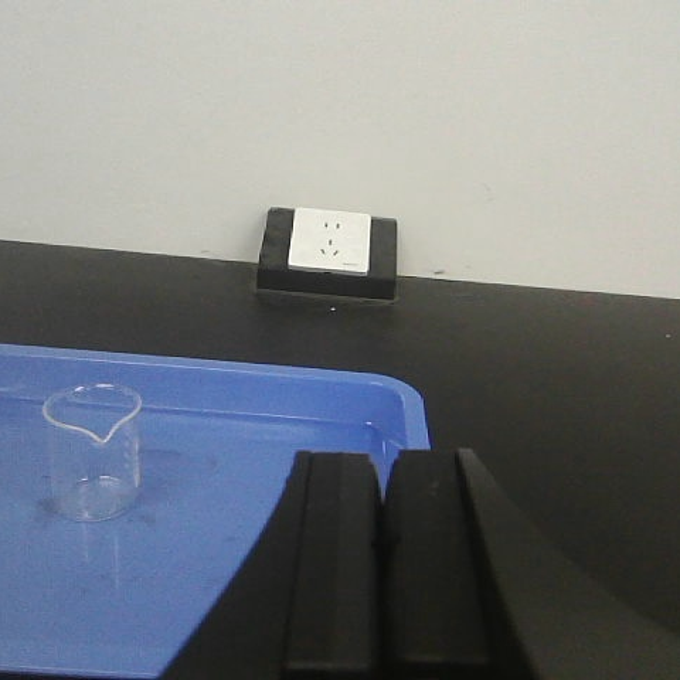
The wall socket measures 86 millimeters across.
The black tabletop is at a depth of 556 millimeters.
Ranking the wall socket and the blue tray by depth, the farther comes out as the wall socket.
